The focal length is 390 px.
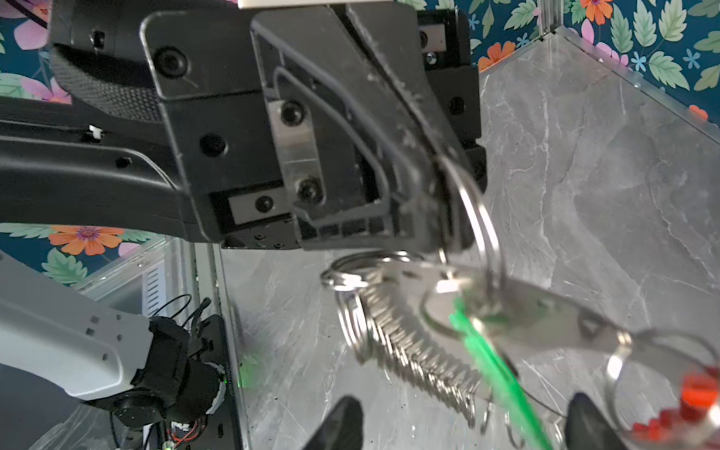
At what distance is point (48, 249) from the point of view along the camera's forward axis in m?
0.769

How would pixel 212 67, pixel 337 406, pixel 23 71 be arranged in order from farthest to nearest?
1. pixel 23 71
2. pixel 212 67
3. pixel 337 406

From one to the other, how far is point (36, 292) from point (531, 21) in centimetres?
81.1

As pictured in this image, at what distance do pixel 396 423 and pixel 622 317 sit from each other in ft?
0.912

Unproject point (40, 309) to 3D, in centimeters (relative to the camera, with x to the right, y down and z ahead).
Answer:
(-24.5, 5.9, 40.2)

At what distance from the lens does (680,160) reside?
44.9 centimetres

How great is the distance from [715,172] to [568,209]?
0.647 feet

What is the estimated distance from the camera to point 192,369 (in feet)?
1.795

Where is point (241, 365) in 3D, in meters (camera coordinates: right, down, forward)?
(-0.144, 0.170, 0.595)

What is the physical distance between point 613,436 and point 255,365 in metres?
0.560

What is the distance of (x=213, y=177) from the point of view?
13.7 cm

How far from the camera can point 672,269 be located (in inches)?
15.62

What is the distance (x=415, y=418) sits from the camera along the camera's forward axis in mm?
458

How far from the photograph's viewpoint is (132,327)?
466 mm

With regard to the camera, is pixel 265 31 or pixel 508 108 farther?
pixel 508 108

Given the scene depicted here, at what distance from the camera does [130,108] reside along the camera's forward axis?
0.570 feet

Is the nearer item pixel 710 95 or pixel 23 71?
pixel 710 95

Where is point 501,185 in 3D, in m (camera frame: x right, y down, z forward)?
(0.213, -0.055, 0.557)

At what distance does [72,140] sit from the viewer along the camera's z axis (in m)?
0.220

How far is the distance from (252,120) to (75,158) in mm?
132

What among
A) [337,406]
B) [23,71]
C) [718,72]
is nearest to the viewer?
[337,406]

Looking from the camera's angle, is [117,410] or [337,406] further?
[117,410]

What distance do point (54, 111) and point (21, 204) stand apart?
1.85 inches
